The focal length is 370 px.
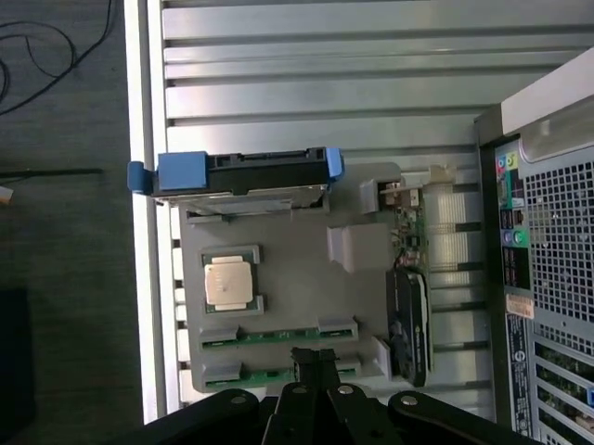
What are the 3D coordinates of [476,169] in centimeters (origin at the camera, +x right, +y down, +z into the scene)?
(18.1, -5.8, 36.4)

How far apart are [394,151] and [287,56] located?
145 millimetres

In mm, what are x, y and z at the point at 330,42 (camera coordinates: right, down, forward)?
(35, -187, 367)

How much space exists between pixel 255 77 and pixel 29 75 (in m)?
1.268

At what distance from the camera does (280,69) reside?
365 mm

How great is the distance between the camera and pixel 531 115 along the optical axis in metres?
0.275

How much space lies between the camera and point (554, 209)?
27.8cm

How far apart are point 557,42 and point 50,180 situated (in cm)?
136.7

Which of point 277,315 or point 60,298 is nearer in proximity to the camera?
point 277,315

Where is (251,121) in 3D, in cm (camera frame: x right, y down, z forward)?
(-4.4, -10.5, 36.4)

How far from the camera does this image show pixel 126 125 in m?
1.211

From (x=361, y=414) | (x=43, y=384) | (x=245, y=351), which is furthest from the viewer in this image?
(x=43, y=384)

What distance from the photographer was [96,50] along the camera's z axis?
123.0cm

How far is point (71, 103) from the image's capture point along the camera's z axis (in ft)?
3.994

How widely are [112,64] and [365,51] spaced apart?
116.3cm

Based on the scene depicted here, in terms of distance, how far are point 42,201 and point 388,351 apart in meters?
1.291

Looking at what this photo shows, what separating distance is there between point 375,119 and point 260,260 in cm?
18.2

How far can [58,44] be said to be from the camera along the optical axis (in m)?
1.230

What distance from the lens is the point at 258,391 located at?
1.143ft

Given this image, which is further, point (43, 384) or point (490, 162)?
point (43, 384)

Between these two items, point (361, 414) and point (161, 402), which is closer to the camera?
point (361, 414)

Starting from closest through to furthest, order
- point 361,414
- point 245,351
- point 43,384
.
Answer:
point 361,414 → point 245,351 → point 43,384

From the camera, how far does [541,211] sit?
292mm
